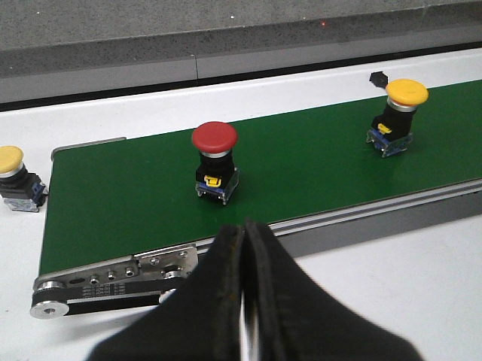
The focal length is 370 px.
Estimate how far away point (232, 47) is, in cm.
56.9
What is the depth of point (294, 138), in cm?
41.6
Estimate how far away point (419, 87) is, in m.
0.35
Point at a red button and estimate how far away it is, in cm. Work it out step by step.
Position in the image: (215, 137)
Edge pixels: (192, 137), (237, 137)
Span in pixels = 237 − 192 = 45 px
Real span ≈ 3.7 cm
Distance from the camera = focal length × real span / span in pixels = 370 × 3.7 / 45 = 30.4 cm
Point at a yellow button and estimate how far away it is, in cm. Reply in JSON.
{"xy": [405, 92], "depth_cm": 35.2}
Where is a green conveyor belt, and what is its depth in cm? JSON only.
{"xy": [124, 199], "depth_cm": 35.7}
